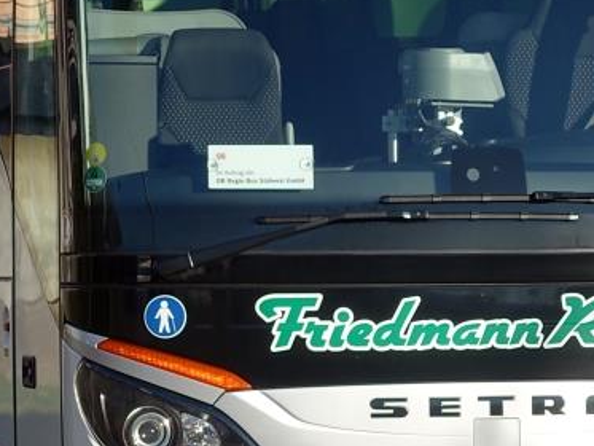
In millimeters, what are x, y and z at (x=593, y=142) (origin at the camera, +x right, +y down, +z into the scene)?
(931, -253, 8600)

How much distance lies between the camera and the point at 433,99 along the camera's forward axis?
8.57m

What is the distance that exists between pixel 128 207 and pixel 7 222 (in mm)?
1159

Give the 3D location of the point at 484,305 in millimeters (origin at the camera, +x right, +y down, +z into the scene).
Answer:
(584, 255, 8521)

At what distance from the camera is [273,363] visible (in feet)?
27.7

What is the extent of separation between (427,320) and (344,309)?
0.26m

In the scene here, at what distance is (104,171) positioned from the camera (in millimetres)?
8511

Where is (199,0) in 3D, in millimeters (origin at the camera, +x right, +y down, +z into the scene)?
(-305, -698, 8596)

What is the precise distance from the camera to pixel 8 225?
9.49 meters

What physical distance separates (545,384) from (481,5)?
48.2 inches

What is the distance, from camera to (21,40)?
9.25 m

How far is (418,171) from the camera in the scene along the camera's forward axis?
8.49m

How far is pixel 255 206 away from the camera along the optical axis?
8.42m

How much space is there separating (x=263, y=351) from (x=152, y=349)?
0.34 metres

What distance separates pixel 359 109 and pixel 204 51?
20.3 inches

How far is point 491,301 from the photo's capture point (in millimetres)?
8521

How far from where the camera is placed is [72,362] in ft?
28.2

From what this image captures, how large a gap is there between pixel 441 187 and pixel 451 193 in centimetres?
4
